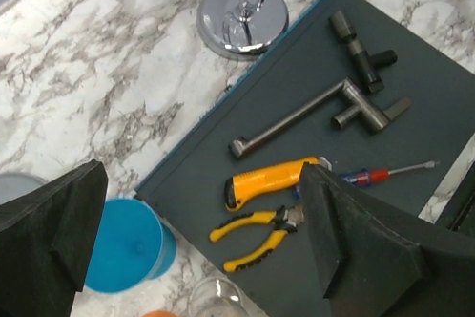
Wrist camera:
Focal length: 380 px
- Moving the gripper left: does that take it toward the blue cup at <134, 250>? True or false?
- True.
- To be placed on the orange utility knife at <248, 185>, does the blue cup at <134, 250> have to go down or up in the frame?
- Up.
- To reach the orange utility knife at <248, 185>, does the blue cup at <134, 250> need to go left or right, judging by the image?
- Right.
